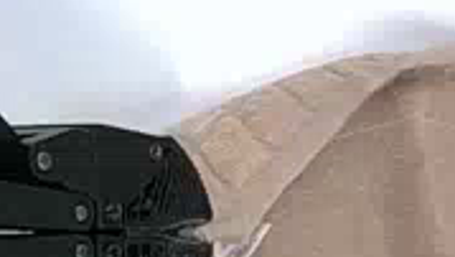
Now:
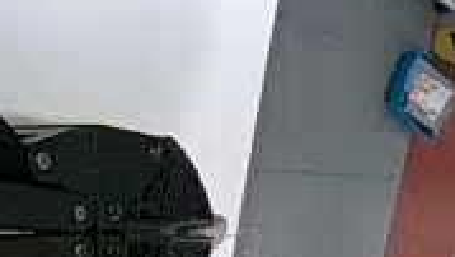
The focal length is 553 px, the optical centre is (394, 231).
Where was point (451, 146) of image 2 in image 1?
out of view
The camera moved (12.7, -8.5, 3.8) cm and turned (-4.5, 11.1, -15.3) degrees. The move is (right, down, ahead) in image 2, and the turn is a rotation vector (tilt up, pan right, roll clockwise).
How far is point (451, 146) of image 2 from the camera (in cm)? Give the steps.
In image 1: out of view, so can't triangulate
Estimated depth: about 249.3 cm
